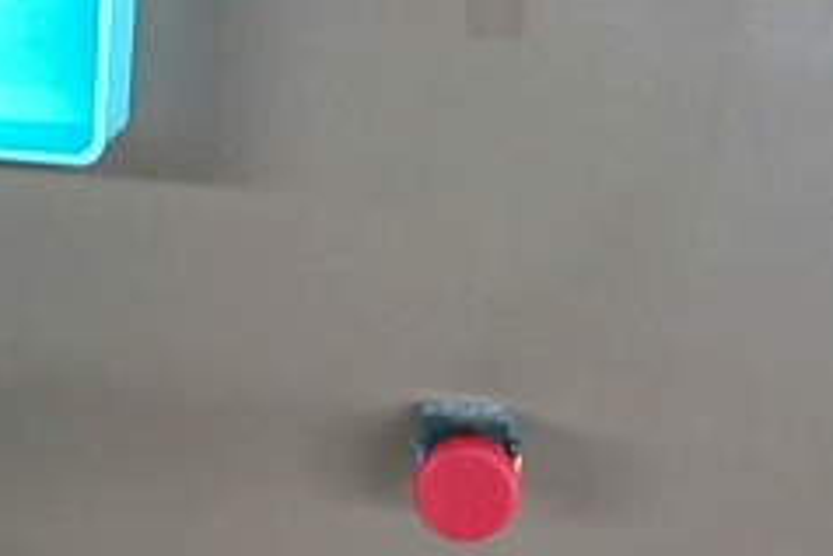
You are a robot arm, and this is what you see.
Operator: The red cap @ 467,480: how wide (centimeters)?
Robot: 3.8 centimetres.
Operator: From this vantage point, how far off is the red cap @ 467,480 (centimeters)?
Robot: 48.7 centimetres.
